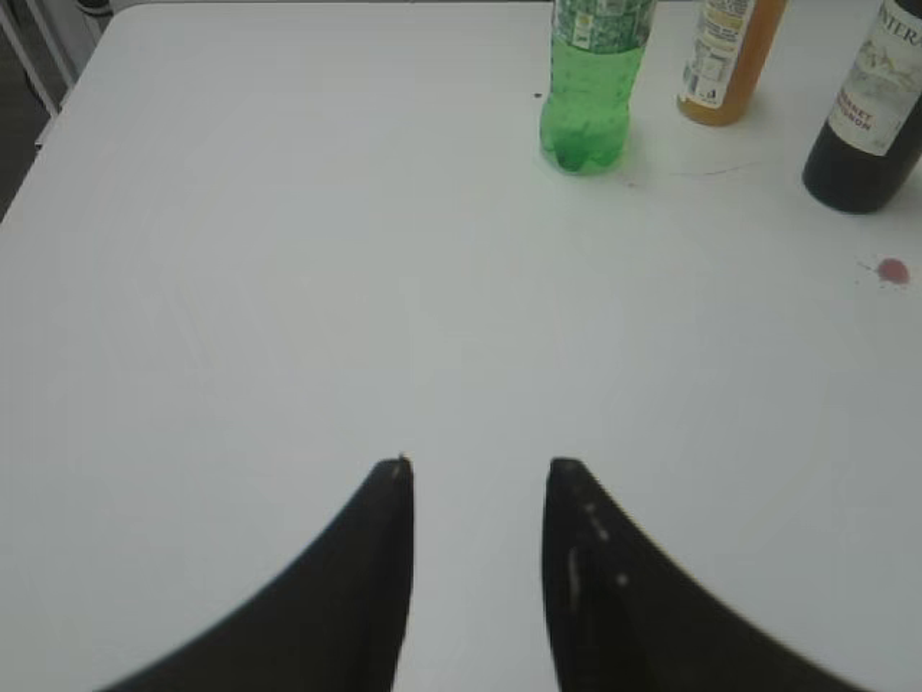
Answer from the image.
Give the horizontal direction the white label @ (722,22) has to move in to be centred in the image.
left
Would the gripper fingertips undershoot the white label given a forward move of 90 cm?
No.
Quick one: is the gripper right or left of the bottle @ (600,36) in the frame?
left
